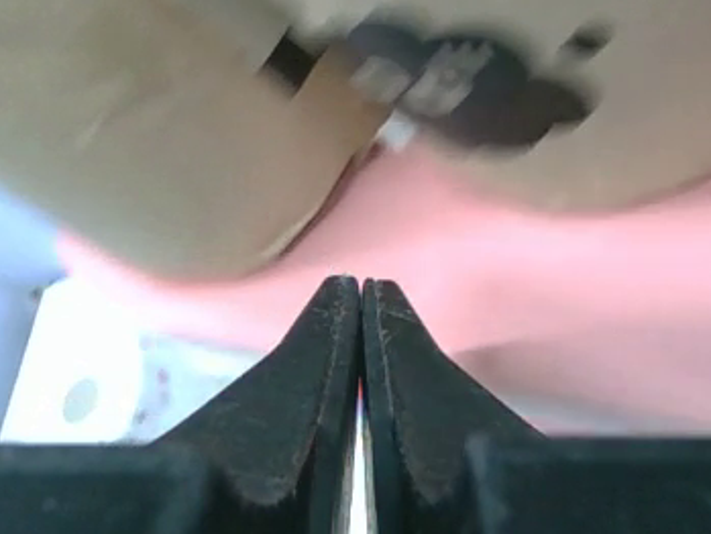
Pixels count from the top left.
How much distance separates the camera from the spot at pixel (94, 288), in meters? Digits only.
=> 0.236
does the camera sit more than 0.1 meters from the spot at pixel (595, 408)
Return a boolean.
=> True
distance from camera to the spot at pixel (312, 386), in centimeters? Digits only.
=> 9.6
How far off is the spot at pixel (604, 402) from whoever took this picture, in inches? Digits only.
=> 5.7
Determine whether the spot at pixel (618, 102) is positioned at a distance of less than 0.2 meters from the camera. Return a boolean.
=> True
